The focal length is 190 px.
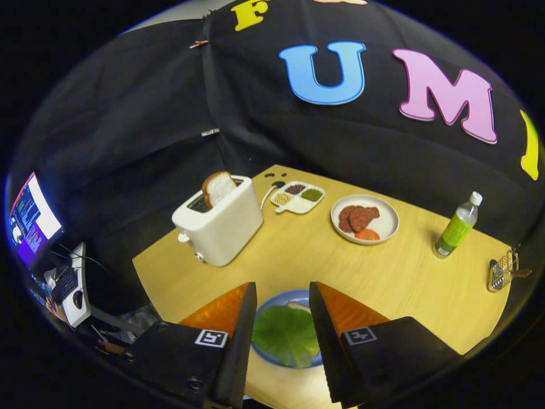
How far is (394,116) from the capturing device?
16.97 inches

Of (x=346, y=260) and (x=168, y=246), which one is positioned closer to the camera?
(x=346, y=260)

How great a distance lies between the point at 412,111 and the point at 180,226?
28.54 inches

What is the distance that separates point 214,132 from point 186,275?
0.88 metres

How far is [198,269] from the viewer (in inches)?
17.88

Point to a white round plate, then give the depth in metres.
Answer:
(364,218), 0.479 metres

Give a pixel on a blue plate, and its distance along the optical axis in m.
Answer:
(278, 300), 0.328 m

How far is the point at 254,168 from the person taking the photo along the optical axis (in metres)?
1.10

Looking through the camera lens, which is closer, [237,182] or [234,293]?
[234,293]

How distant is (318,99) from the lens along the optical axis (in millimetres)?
570

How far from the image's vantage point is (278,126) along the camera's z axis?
0.79 meters

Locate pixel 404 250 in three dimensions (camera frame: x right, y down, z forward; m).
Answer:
(0.345, 0.137, 0.389)

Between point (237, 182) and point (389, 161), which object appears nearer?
point (237, 182)

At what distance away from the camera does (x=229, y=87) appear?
806mm

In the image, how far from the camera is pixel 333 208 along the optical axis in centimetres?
53.2

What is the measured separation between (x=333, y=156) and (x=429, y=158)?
38.3cm

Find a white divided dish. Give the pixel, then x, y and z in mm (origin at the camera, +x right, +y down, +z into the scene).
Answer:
[297, 197], at (86, -30, 637)

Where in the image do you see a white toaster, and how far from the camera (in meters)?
[218, 222], 0.388 meters

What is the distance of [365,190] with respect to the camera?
2.083 feet

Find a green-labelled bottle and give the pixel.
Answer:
[457,226]

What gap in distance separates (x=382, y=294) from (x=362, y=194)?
363 millimetres

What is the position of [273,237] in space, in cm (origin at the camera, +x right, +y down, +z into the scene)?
(0.3, 10.6, 51.4)

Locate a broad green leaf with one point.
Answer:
(285,334)
